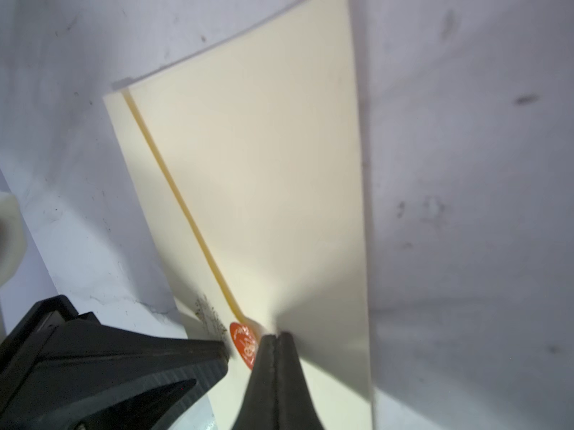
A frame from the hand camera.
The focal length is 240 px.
Operator: Check if pixel (459, 348) is closer to camera than pixel (141, 318).
Robot: yes
Operator: Which of pixel (152, 63) or pixel (104, 110) is the shorter distance from the camera?
Robot: pixel (152, 63)
Operator: Please compute the straight-line distance between pixel (455, 399) and pixel (141, 318).
Robot: 8.3 inches
Operator: Who is nearer to the camera, pixel (455, 399) or pixel (5, 126)?
Robot: pixel (455, 399)
Operator: Measure how far pixel (104, 110) and pixel (459, 348) are from each other.
Robot: 6.3 inches
Operator: Please tell me the depth of pixel (53, 113) as seen from the camera.
Robot: 5.7 inches
